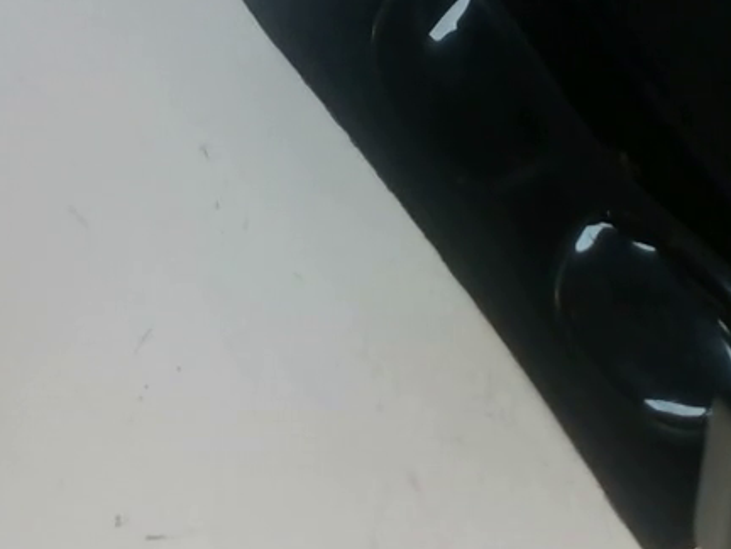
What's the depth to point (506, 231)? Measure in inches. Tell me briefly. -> 10.3 inches, roughly.
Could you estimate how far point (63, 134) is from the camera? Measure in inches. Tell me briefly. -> That's 12.5 inches.
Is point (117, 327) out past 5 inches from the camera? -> Yes.
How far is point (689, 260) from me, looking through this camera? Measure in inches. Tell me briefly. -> About 9.8 inches from the camera.
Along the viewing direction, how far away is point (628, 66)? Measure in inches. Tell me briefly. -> It's roughly 10.1 inches from the lens.
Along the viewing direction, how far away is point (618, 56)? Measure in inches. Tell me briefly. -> About 10.2 inches from the camera.
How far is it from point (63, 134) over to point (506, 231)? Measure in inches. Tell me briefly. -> It comes to 5.6 inches.
